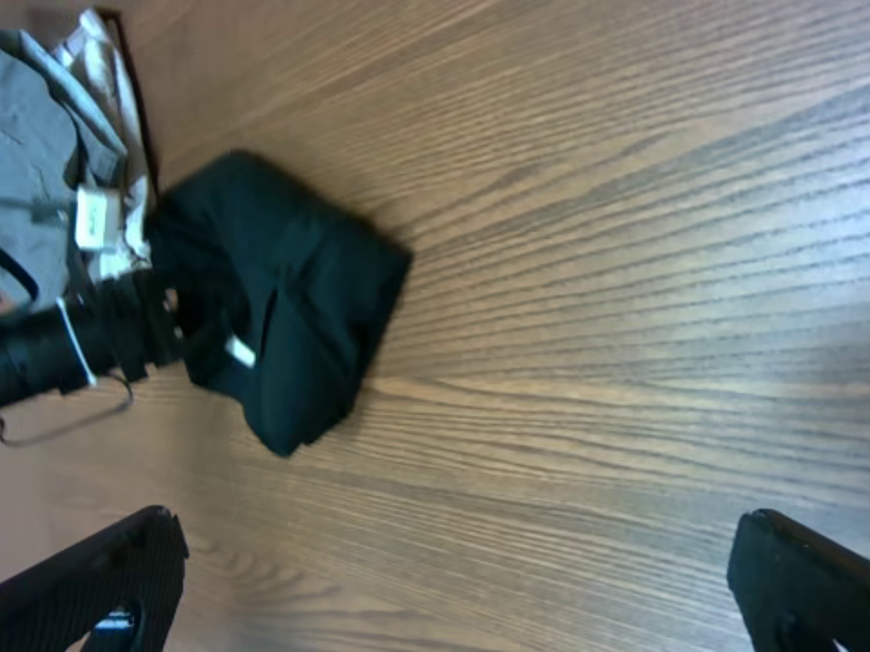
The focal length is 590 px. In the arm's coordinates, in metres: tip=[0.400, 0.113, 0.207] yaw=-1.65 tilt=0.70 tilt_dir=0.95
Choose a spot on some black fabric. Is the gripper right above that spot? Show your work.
Black fabric: at (287, 274)
Spot straight below the gripper: (735, 366)
Offset right in the picture ≈ -0.269 m
Offset up in the picture ≈ 0.040 m
Picture right, in the arm's axes = (cos(yaw), sin(yaw)) = (cos(-1.65), sin(-1.65)) = (-0.079, -0.997)
Picture up, in the arm's axes = (-sin(yaw), cos(yaw)) = (0.997, -0.079)
Move = offset right × picture right + offset up × picture up = -0.269 × (-0.079, -0.997) + 0.040 × (0.997, -0.079) = (0.061, 0.265) m
Goal = tip + move = (0.400, 0.113) + (0.061, 0.265) = (0.461, 0.378) m
Distance to move = √(0.061² + 0.265²) = 0.272 m
Lined up (within 0.02 m)? 0.272 ≥ 0.02, so no
